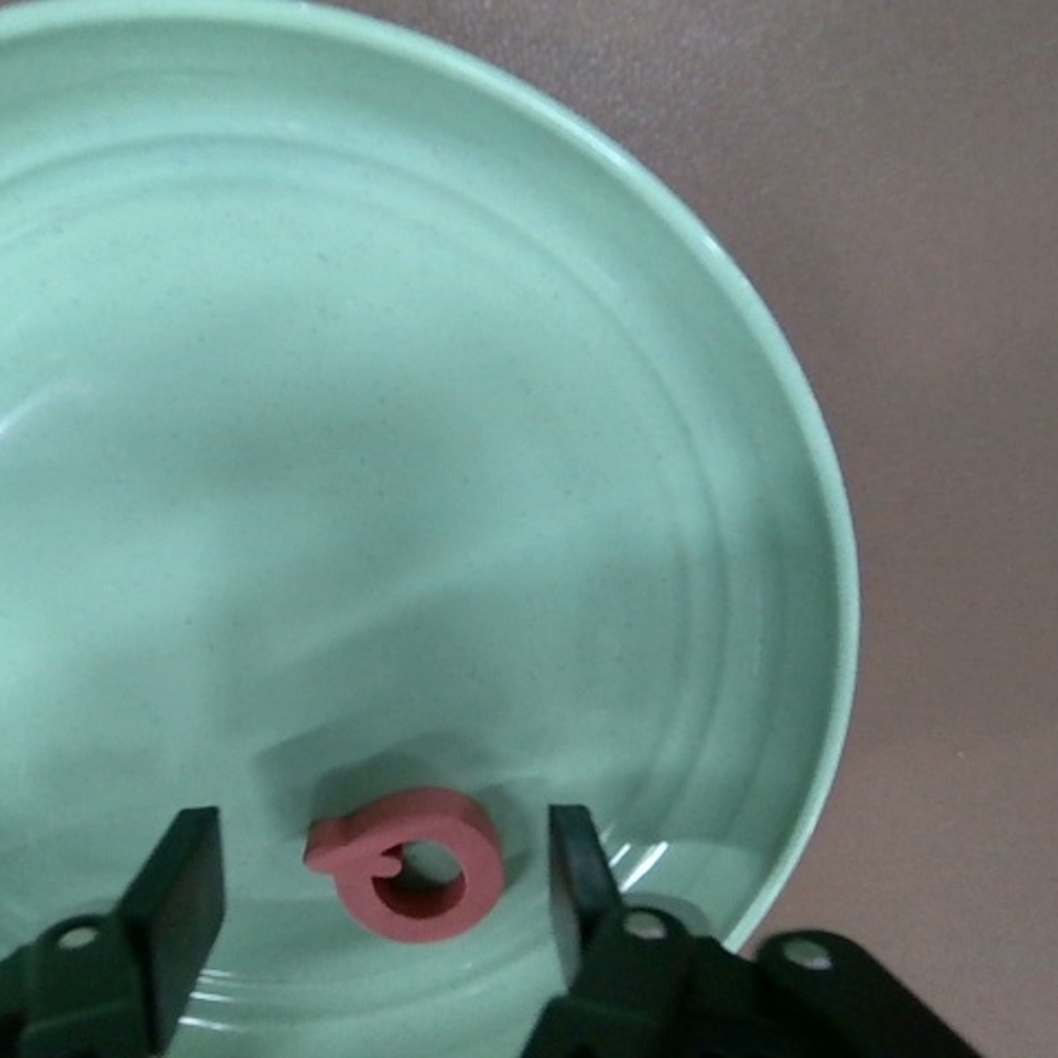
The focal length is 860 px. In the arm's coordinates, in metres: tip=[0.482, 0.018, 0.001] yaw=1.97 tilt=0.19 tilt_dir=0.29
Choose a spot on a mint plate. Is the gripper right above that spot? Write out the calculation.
Mint plate: at (60, 441)
Where the gripper would land: (383, 842)
Offset right in the image ~ -0.053 m
Offset up in the image ~ 0.079 m
Image right, in the arm's axes = (cos(yaw), sin(yaw)) = (cos(1.97), sin(1.97)) = (-0.389, 0.921)
Image up, in the arm's axes = (-sin(yaw), cos(yaw)) = (-0.921, -0.389)
Move = offset right * image right + offset up * image up = -0.053 * (-0.389, 0.921) + 0.079 * (-0.921, -0.389) = (-0.052, -0.080) m
Target = tip + move = (0.482, 0.018) + (-0.052, -0.080) = (0.430, -0.062) m
Distance to move = sqrt((-0.052)**2 + (-0.080)**2) = 0.095 m
Lined up (within 0.02 m)? 0.095 >= 0.02, so no
